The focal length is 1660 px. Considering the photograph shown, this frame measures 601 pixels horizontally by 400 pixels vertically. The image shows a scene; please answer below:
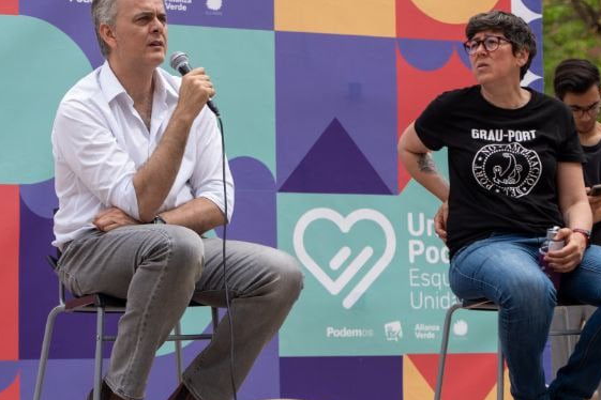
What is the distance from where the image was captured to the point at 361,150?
7346 millimetres

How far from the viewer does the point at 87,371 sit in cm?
690

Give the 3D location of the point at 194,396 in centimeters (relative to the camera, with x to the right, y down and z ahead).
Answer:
(-36, 67, 567)

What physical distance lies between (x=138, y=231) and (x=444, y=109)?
1415mm

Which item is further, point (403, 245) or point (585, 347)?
point (403, 245)

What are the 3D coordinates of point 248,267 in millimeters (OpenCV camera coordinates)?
(-178, 231, 5658)

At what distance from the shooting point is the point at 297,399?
719 cm

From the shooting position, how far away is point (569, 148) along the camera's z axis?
6.30 meters

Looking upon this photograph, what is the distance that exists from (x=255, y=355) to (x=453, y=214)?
1.04 meters

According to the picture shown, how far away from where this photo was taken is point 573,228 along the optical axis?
20.0 ft

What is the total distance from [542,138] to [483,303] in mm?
660

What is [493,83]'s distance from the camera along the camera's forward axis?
620 cm

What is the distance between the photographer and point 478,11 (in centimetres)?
762

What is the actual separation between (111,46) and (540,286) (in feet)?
5.67

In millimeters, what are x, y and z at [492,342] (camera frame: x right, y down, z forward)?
(874, 651, 7579)

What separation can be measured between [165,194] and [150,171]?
0.10 meters

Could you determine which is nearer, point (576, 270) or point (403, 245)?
point (576, 270)

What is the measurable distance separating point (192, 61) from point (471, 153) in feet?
4.87

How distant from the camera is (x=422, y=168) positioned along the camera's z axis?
652 centimetres

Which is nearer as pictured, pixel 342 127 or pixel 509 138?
pixel 509 138

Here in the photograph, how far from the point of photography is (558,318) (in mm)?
7725
